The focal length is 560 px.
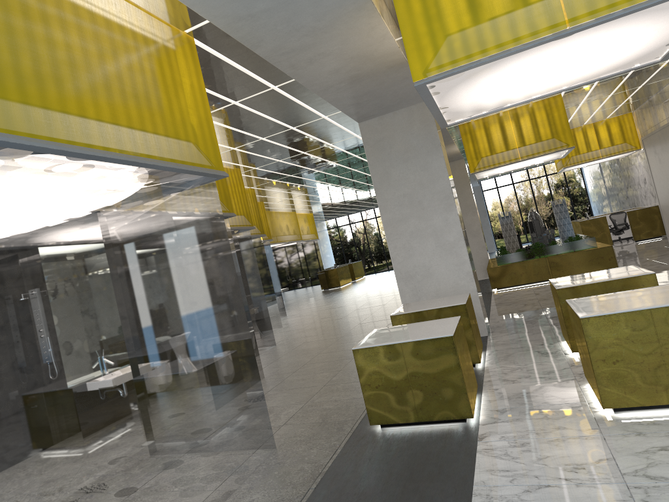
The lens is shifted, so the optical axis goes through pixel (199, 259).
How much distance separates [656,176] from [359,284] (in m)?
19.1

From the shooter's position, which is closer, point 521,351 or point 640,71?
point 521,351

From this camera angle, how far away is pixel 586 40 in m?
6.20

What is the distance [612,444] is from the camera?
219 inches

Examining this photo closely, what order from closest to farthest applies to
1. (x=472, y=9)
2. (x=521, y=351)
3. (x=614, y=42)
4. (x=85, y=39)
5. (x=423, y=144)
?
(x=85, y=39) → (x=472, y=9) → (x=614, y=42) → (x=521, y=351) → (x=423, y=144)

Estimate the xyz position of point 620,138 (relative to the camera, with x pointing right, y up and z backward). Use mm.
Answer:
(19579, 5617, -25844)

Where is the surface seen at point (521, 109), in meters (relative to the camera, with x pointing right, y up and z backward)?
(10.64, 4.94, -18.35)

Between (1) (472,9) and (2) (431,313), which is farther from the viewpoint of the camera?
(2) (431,313)

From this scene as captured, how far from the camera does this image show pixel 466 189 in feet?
80.6

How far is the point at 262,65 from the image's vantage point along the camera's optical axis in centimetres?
961

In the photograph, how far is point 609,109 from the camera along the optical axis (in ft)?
76.6

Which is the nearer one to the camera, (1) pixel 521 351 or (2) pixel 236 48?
(2) pixel 236 48

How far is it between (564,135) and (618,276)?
1136 cm

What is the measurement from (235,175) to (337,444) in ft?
38.6

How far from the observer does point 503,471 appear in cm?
549

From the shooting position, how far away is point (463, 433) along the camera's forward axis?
673 centimetres

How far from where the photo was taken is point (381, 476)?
6.03 m

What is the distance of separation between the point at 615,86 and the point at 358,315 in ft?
37.6

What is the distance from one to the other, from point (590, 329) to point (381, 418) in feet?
8.68

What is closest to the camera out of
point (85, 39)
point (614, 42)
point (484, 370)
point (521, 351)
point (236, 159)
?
point (85, 39)

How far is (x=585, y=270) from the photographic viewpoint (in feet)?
59.3

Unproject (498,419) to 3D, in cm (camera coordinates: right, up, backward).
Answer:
(372, -199, -693)

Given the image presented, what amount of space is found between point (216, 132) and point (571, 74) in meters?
7.33
